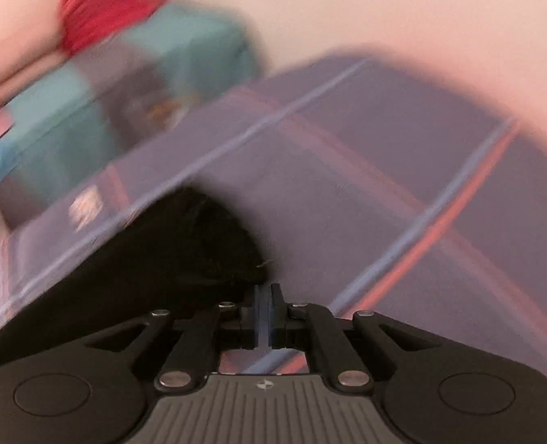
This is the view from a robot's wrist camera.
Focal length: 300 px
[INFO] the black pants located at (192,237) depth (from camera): 172 mm.
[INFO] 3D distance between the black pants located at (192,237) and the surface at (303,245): 64 mm.
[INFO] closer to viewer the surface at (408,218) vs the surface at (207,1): The surface at (408,218).
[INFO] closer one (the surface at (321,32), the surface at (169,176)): The surface at (169,176).
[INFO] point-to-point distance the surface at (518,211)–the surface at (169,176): 246 mm.
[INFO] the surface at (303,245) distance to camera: 162 mm.
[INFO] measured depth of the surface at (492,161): 182 mm.
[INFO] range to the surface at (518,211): 153 mm.
